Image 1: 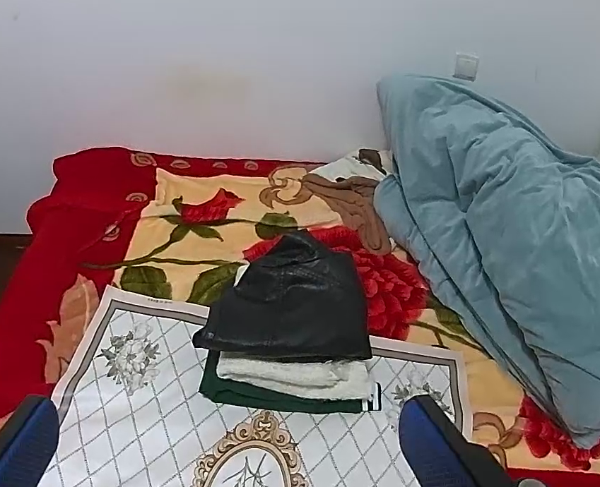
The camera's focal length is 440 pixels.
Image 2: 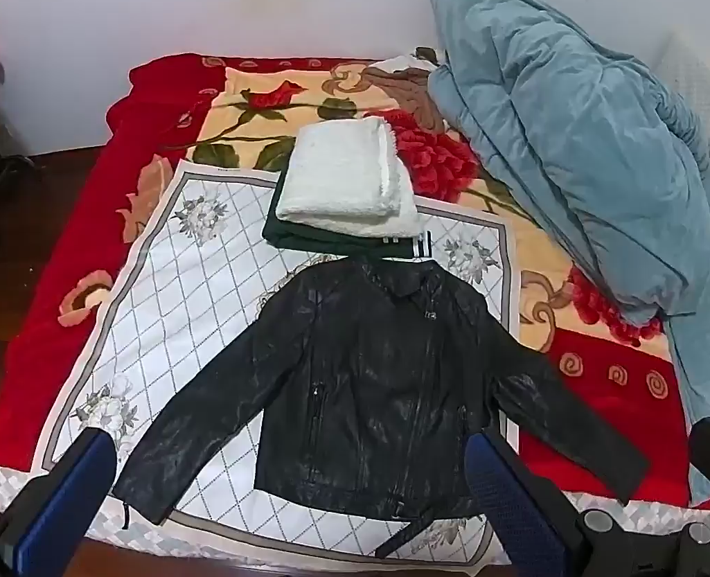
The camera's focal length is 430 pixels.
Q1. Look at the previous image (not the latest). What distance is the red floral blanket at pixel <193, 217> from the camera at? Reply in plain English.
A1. In camera coordinates, the red floral blanket at pixel <193, 217> has a depth of 1110 millimeters.

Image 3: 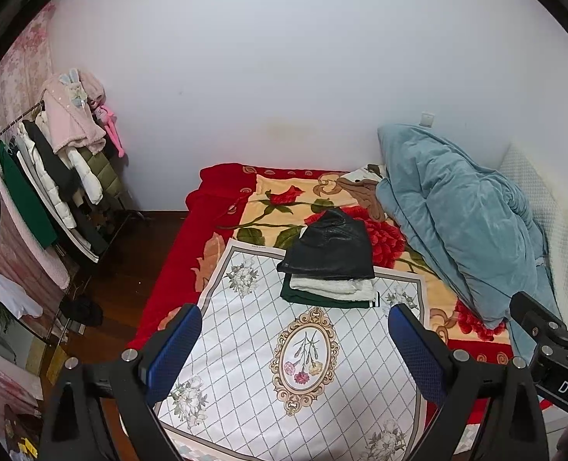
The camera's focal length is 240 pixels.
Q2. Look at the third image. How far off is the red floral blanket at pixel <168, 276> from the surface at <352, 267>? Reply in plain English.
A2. The real-world distance between the surface at <352, 267> and the red floral blanket at pixel <168, 276> is approximately 686 millimeters.

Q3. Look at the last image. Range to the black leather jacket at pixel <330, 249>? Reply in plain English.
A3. The distance from the camera to the black leather jacket at pixel <330, 249> is 713 millimeters.

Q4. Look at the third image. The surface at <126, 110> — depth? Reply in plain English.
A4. Seen from the camera, the surface at <126, 110> lies at a depth of 1176 millimeters.

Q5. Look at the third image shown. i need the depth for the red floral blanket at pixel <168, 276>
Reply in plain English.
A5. The depth of the red floral blanket at pixel <168, 276> is 859 millimeters.

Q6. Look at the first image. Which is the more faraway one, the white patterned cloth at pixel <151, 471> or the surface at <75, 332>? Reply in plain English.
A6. Comparing the surface at <75, 332> and the white patterned cloth at pixel <151, 471>, the more distant object is the surface at <75, 332>.

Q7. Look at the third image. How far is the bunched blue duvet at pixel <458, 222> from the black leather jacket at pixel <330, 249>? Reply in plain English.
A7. distance from the bunched blue duvet at pixel <458, 222> to the black leather jacket at pixel <330, 249> is roughly 472 millimeters

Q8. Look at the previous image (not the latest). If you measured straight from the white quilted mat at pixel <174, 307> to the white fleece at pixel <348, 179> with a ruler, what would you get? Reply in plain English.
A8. The straight-line distance between the white quilted mat at pixel <174, 307> and the white fleece at pixel <348, 179> is 432 millimeters.

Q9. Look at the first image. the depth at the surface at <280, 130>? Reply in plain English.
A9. The distance from the camera to the surface at <280, 130> is 1277 millimeters.

